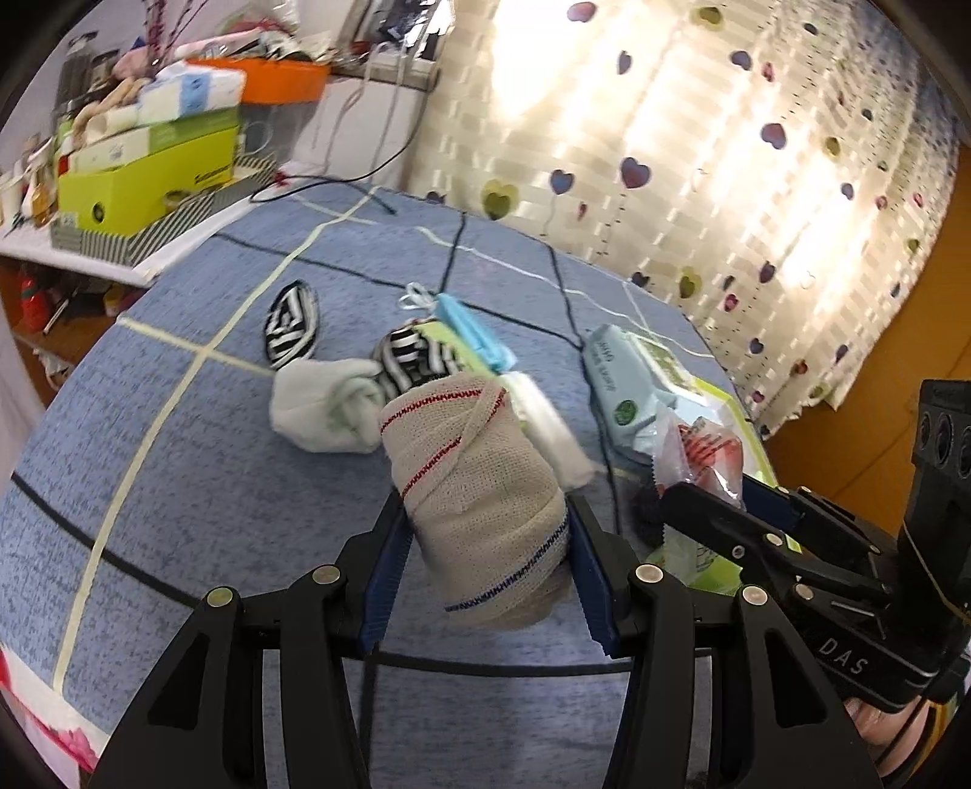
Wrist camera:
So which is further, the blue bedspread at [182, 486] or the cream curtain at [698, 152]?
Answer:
the cream curtain
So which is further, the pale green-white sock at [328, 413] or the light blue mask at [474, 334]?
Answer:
the light blue mask
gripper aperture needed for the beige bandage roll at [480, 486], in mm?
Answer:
about 44 mm
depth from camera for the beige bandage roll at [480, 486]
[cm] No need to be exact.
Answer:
about 10 cm
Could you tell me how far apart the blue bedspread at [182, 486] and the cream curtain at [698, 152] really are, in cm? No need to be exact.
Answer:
about 85 cm
